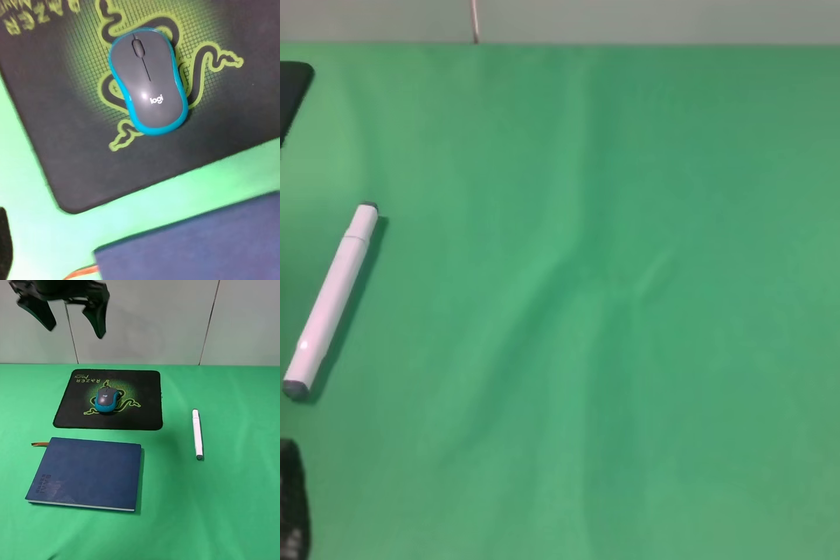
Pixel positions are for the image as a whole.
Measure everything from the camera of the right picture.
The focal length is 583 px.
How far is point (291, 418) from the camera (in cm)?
36.1
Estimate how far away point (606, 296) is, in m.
0.42
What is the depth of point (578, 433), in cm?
35.9
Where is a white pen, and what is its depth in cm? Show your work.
Pixel: (329, 301)
Edge pixels: (291, 397), (371, 205)
Span in pixels = sqrt((371 - 291)**2 + (397 - 205)**2) = 208 px
True span ~ 15.4 cm
Distance from the camera = focal length * true span / span in pixels = 583 * 15.4 / 208 = 43.2 cm
